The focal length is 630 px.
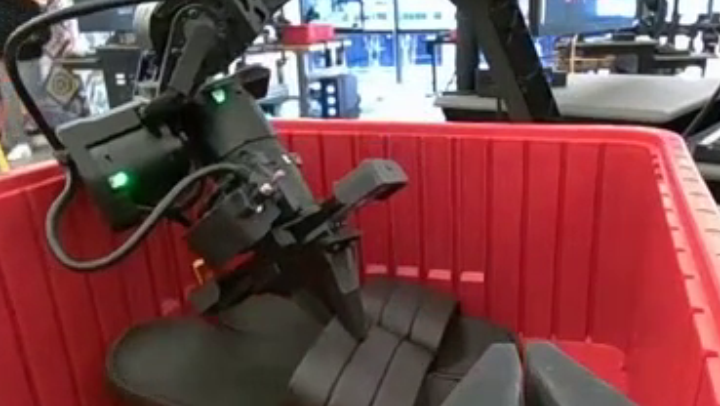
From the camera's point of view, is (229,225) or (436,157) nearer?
(229,225)

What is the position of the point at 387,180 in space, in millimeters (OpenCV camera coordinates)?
(20, -14, 428)

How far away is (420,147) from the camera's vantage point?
58.2cm

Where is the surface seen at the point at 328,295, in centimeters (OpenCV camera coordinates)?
(-2.1, 6.8, 46.8)

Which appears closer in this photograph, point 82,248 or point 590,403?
point 590,403

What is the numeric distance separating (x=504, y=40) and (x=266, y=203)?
291 millimetres

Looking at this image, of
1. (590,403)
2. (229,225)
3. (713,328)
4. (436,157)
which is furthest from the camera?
(436,157)

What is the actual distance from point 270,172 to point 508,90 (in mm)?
286

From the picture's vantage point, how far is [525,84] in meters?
0.61

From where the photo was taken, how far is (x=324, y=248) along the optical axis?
458mm

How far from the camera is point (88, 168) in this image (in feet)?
1.44

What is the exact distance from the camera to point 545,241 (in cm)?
54.8

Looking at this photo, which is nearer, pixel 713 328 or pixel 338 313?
pixel 713 328

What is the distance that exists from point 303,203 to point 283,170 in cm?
2.6

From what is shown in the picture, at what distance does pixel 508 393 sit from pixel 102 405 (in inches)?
19.52

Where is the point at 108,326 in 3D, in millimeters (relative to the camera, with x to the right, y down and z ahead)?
(-193, 98, 518)

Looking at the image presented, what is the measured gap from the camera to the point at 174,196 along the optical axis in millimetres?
442

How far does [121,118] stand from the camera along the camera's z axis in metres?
0.46

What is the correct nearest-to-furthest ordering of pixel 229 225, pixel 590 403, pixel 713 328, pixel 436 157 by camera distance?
pixel 590 403 < pixel 713 328 < pixel 229 225 < pixel 436 157

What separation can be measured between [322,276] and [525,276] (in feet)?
0.67

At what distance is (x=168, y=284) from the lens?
586 mm

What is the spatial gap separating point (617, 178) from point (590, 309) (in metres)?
0.12

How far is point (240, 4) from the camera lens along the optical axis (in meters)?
0.45
